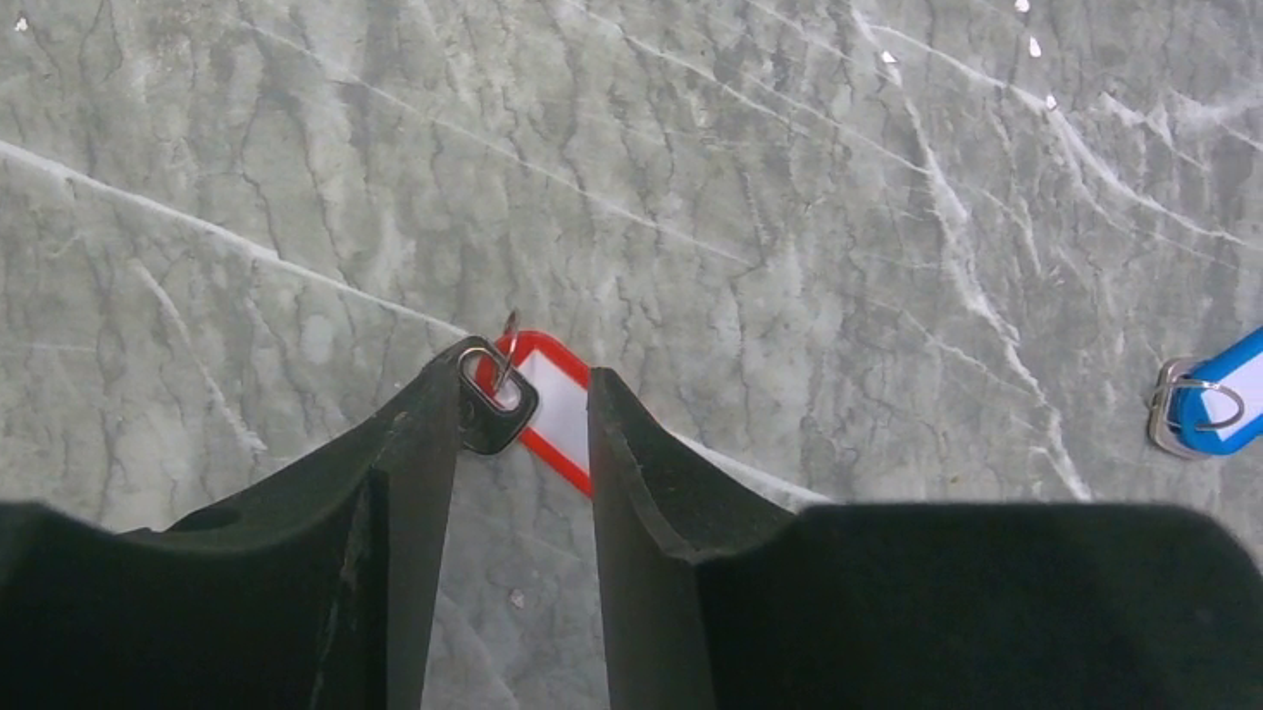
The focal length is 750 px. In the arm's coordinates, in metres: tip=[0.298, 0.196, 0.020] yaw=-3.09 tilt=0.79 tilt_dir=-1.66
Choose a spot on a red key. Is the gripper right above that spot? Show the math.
Red key: at (555, 405)
Going straight down, the gripper lands at: (510, 373)
Gap right in the picture ≈ 0.011 m
Gap up in the picture ≈ -0.008 m
Picture right, in the arm's axes = (cos(yaw), sin(yaw)) = (cos(-3.09), sin(-3.09)) = (-0.999, -0.052)
Picture up, in the arm's axes = (-sin(yaw), cos(yaw)) = (0.052, -0.999)
Move = gap right · picture right + gap up · picture up = 0.011 · (-0.999, -0.052) + (-0.008) · (0.052, -0.999) = (-0.011, 0.007) m
Target = tip + move = (0.298, 0.196) + (-0.011, 0.007) = (0.287, 0.203) m
Length of the move = √((-0.011)² + 0.007²) = 0.013 m
Lined up (within 0.02 m)? 0.013 < 0.02, so yes
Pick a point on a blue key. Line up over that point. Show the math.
Blue key: at (1219, 400)
Going straight down, the gripper lands at: (510, 373)
Gap right in the picture ≈ 0.177 m
Gap up in the picture ≈ -0.012 m
Picture right, in the arm's axes = (cos(yaw), sin(yaw)) = (cos(-3.09), sin(-3.09)) = (-0.999, -0.052)
Picture up, in the arm's axes = (-sin(yaw), cos(yaw)) = (0.052, -0.999)
Move = gap right · picture right + gap up · picture up = 0.177 · (-0.999, -0.052) + (-0.012) · (0.052, -0.999) = (-0.177, 0.003) m
Target = tip + move = (0.298, 0.196) + (-0.177, 0.003) = (0.121, 0.199) m
Length of the move = √((-0.177)² + 0.003²) = 0.177 m
Lined up before moving (within 0.02 m)? 0.177 ≥ 0.02, so no
